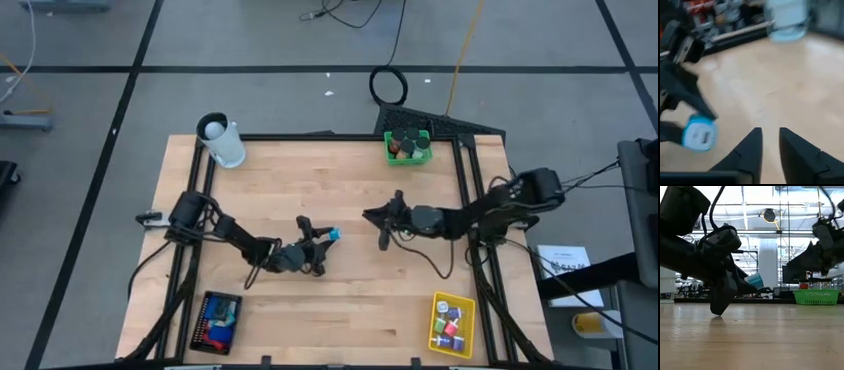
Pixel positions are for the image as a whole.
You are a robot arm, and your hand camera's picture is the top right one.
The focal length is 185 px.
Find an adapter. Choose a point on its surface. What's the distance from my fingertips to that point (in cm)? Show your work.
Where the fingertips would meet: pixel (769, 134), depth: about 10.9 cm
Adapter: pixel (699, 134), depth: about 18.2 cm
Ahead = object depth - fingertip depth = 18.2 - 10.9 = 7.3 cm
Right of the fingertips: about -6.2 cm
Down from the fingertips: about 1.3 cm
Distance = sqrt(ahead^2 + right^2 + down^2) = sqrt(7.3^2 + (-6.2)^2 + 1.3^2) = 9.7 cm
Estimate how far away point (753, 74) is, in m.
0.411
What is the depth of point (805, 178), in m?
0.066
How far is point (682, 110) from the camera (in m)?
0.345
